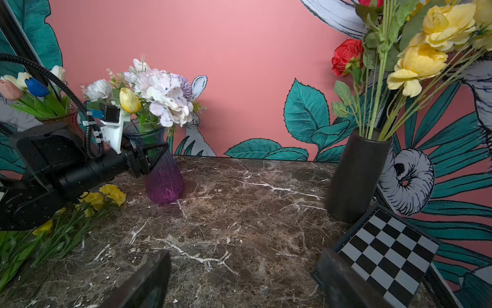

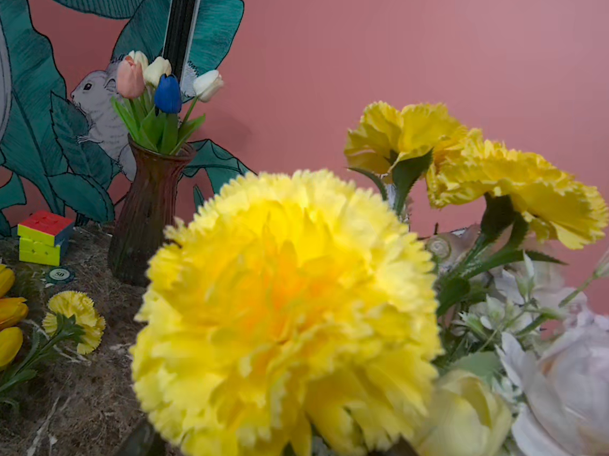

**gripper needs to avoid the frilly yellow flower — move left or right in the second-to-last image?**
left

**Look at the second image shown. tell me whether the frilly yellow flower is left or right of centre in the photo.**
left

